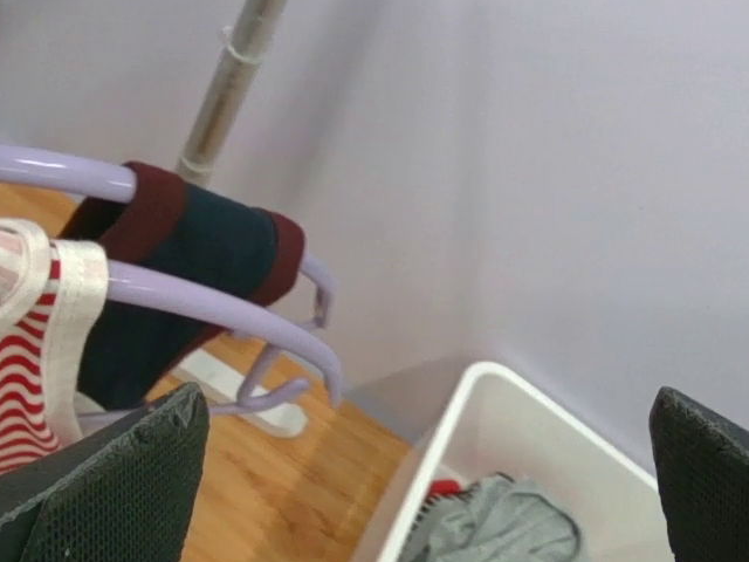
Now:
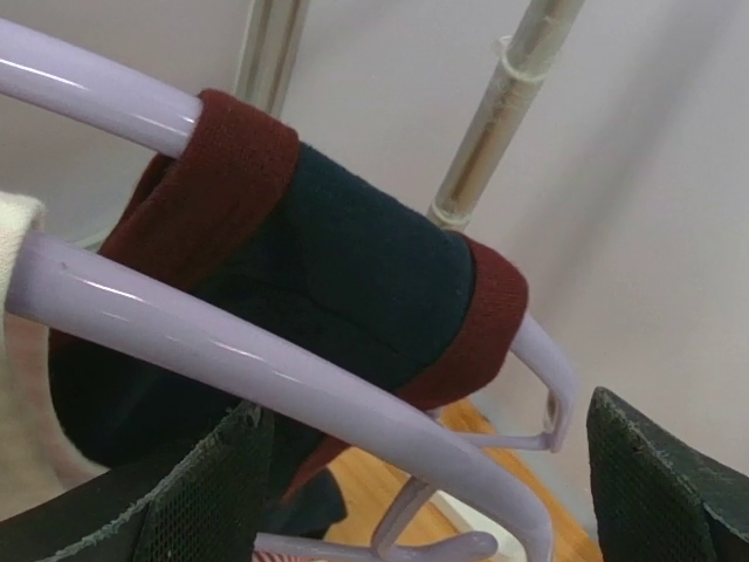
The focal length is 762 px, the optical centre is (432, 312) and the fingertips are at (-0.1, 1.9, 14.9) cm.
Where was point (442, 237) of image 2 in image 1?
[257, 215]
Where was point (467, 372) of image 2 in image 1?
[278, 286]
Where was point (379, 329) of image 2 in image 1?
[231, 275]
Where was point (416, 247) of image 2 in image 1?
[247, 225]
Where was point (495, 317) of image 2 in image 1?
[290, 253]
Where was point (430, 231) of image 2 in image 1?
[252, 214]
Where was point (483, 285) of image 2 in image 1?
[282, 236]
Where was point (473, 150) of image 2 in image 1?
[211, 115]
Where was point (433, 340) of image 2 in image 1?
[258, 272]
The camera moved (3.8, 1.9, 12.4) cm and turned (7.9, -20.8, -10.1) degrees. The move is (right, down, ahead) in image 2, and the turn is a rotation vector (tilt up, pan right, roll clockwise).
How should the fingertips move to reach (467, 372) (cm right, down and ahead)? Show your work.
Same point in image 1: (278, 286)
Lens distortion: small
Without the rotation = (278, 286) rotated by (-7.9, 20.8, 10.1) degrees = (554, 390)
Parallax in x = 554 - 467 = 87 px
Pixels from centre = 554 - 432 = 122 px
Depth = (focal length · move right - pixels from centre · move ahead) / parallax = (762 · 3.8 - 122 · 12.4) / 87 = (2895.6 - 1512.8) / 87 = 1382.8 / 87 = 15.9 cm
Right of the camera = (x - centre x) · depth / focal length = (467 - 432) · 15.9 / 762 = 0.7 cm
Down from the camera = (y - centre y) · depth / focal length = (372 - 312) · 15.9 / 762 = 1.3 cm
Offset = (right, down, depth) - fingertips = (0.7, 1.3, 15.9) - (-0.1, 1.9, 14.9) = (0.8, -0.6, 1.0) cm
If I closed now, would that point be between the fingertips? maybe
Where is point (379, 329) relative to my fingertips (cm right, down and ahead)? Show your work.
Same point in image 1: (231, 275)
Lens distortion: small
Without the rotation = (231, 275) rotated by (-7.9, 20.8, 10.1) degrees = (511, 371)
Parallax in x = 511 - 379 = 132 px
Pixels from centre = 511 - 432 = 79 px
Depth = (focal length · move right - pixels from centre · move ahead) / parallax = (762 · 3.8 - 79 · 12.4) / 132 = (2895.6 - 979.6) / 132 = 1916 / 132 = 14.5 cm
Right of the camera = (x - centre x) · depth / focal length = (379 - 432) · 14.5 / 762 = -1.0 cm
Down from the camera = (y - centre y) · depth / focal length = (329 - 312) · 14.5 / 762 = 0.3 cm
Offset = (right, down, depth) - fingertips = (-1.0, 0.3, 14.5) - (-0.1, 1.9, 14.9) = (-0.9, -1.6, -0.4) cm
If I closed now, would that point be between the fingertips? maybe
